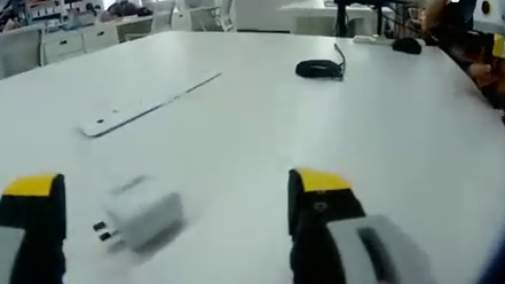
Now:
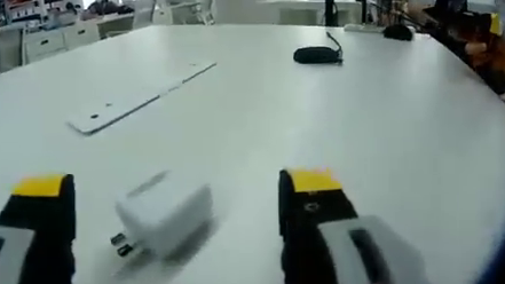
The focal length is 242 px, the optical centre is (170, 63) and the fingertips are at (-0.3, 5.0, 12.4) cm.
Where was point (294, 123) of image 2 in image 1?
[293, 136]
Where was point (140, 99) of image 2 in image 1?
[145, 106]
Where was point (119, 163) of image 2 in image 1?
[117, 165]
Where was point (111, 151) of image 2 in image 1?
[111, 154]
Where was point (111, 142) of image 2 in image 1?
[115, 146]
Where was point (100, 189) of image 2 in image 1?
[96, 187]
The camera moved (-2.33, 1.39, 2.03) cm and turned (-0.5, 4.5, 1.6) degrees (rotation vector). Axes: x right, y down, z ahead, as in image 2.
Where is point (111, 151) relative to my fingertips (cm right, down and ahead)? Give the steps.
In image 1: (111, 154)
Lens distortion: small
Without the rotation = (111, 154) rotated by (0.5, -4.5, -1.6) degrees = (93, 155)
Parallax in x = 93 − 111 = -18 px
Pixels from centre = 93 − 170 = -77 px
Depth = (focal length × move right − pixels from centre × move ahead) ÷ parallax = (242 × (-2.33) − (-77) × 2.03) ÷ (-18) = (-563.86 − (-156.31)) ÷ (-18) = -407.55 ÷ (-18) = 22.6 cm
Right of the camera ≈ -5.9 cm
Down from the camera ≈ 8.9 cm
Offset = (right, down, depth) − fingertips = (-5.9, 8.9, 22.6) − (-0.3, 5.0, 12.4) = (-5.6, 3.9, 10.2) cm
If I closed now, would that point be between the fingertips? no
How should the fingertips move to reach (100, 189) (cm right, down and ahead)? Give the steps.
In image 1: (96, 187)
Lens distortion: too large to triangulate
Depth by eye ≈ 17.7 cm
Right of the camera ≈ -5.9 cm
Down from the camera ≈ 10.6 cm
Offset = (right, down, depth) − fingertips = (-5.9, 10.6, 17.7) − (-0.3, 5.0, 12.4) = (-5.6, 5.6, 5.3) cm
If I closed now, would that point be between the fingertips? no
